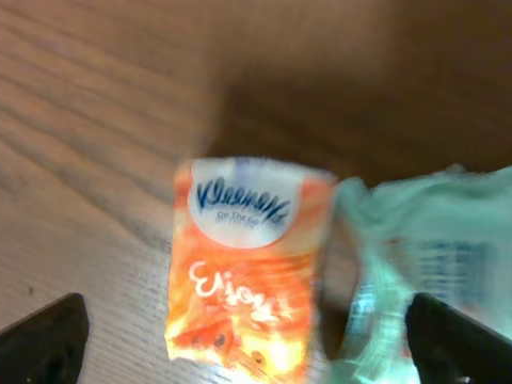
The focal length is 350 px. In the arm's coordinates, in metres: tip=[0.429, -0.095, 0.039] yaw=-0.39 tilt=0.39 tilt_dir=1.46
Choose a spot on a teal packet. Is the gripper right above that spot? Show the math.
Teal packet: pixel (500, 218)
Where the gripper would land: (245, 295)
Gap right in the image ≈ 0.083 m
Gap up in the image ≈ 0.024 m
Image right, in the arm's axes = (cos(yaw), sin(yaw)) = (cos(-0.39), sin(-0.39)) = (0.925, -0.380)
Image up, in the arm's axes = (-sin(yaw), cos(yaw)) = (0.380, 0.925)
Move = gap right × image right + gap up × image up = 0.083 × (0.925, -0.380) + 0.024 × (0.380, 0.925) = (0.086, -0.009) m
Target = tip + move = (0.429, -0.095) + (0.086, -0.009) = (0.515, -0.104) m
Length of the move = √(0.086² + (-0.009)²) = 0.086 m
Lined up (within 0.02 m)? 0.086 ≥ 0.02, so no
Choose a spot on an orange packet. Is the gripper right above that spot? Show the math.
Orange packet: pixel (252, 202)
Where the gripper would land: (245, 295)
Gap right in the image ≈ 0.002 m
Gap up in the image ≈ 0.030 m
Image right, in the arm's axes = (cos(yaw), sin(yaw)) = (cos(-0.39), sin(-0.39)) = (0.925, -0.380)
Image up, in the arm's axes = (-sin(yaw), cos(yaw)) = (0.380, 0.925)
Move = gap right × image right + gap up × image up = 0.002 × (0.925, -0.380) + 0.030 × (0.380, 0.925) = (0.013, 0.027) m
Target = tip + move = (0.429, -0.095) + (0.013, 0.027) = (0.442, -0.068) m
Length of the move = √(0.013² + 0.027²) = 0.030 m
Lined up (within 0.02 m)? 0.030 ≥ 0.02, so no
